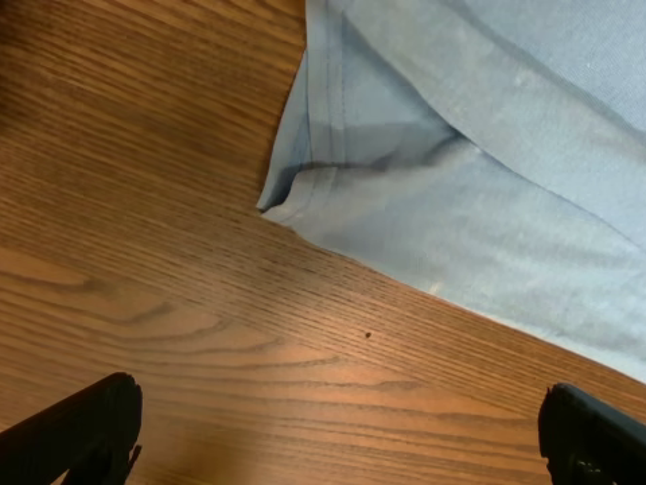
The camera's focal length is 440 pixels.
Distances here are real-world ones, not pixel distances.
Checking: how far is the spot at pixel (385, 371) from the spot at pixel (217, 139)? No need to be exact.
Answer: Straight line: 148 millimeters.
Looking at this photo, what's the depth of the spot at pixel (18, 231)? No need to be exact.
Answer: Estimated at 219 millimeters.
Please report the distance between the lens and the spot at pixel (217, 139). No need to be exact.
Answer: Close to 196 millimeters.
